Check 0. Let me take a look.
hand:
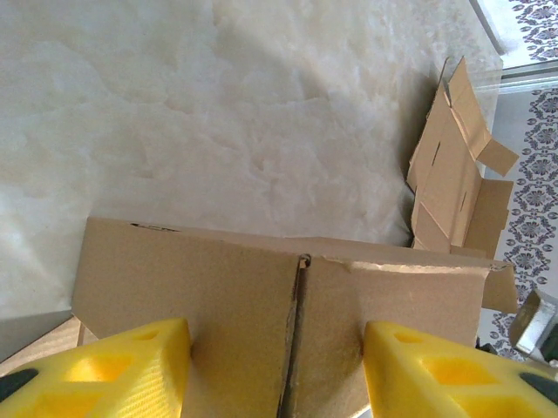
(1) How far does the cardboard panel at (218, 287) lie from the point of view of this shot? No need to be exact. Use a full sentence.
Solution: Measured from the camera, the cardboard panel at (218, 287) is 9 cm away.
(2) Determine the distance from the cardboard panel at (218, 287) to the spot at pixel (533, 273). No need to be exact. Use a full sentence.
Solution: Taking depth into account, the cardboard panel at (218, 287) and the spot at pixel (533, 273) are 72 cm apart.
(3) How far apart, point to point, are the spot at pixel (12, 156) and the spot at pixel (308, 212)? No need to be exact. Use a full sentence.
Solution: distance from the spot at pixel (12, 156) to the spot at pixel (308, 212) is roughly 21 cm
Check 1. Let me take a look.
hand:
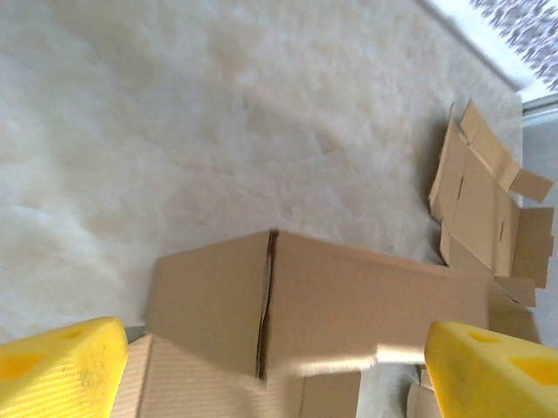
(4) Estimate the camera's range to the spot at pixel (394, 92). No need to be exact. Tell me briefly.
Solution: The depth of the spot at pixel (394, 92) is 42 cm.
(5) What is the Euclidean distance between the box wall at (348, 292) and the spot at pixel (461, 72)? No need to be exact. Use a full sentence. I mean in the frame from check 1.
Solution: From the box wall at (348, 292) to the spot at pixel (461, 72) it is 53 cm.
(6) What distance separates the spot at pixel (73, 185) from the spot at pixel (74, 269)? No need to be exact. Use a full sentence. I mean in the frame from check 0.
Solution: distance from the spot at pixel (73, 185) to the spot at pixel (74, 269) is roughly 4 cm
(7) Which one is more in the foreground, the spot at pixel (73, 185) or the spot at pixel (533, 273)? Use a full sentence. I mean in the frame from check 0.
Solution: In the comparison between the spot at pixel (73, 185) and the spot at pixel (533, 273), the closer to the camera is the spot at pixel (73, 185).
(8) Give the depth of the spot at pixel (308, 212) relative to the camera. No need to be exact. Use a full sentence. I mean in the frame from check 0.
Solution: The spot at pixel (308, 212) has a depth from the camera of 30 cm.
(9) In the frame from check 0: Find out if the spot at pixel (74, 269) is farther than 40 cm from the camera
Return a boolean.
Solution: False
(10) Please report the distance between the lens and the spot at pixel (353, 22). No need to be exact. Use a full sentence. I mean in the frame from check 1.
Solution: The spot at pixel (353, 22) is at a depth of 39 cm.
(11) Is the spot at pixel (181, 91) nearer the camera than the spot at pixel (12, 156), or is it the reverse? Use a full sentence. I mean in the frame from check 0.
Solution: Of the spot at pixel (181, 91) and the spot at pixel (12, 156), the lower depth value goes to the spot at pixel (12, 156).
